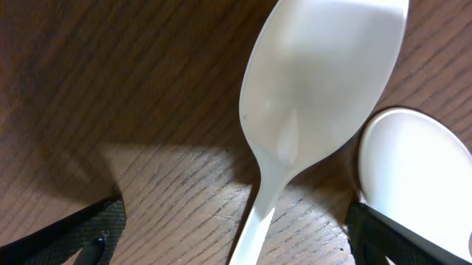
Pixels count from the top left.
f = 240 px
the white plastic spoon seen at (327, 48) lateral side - right
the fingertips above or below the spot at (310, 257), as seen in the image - above
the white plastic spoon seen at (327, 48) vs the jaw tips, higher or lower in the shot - higher
